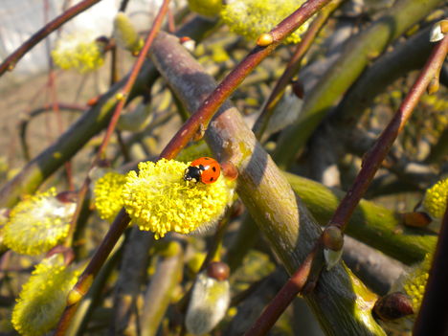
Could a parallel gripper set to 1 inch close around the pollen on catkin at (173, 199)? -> yes
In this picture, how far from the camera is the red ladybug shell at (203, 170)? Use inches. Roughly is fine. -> 4 inches
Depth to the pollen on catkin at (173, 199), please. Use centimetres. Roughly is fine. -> 11 centimetres
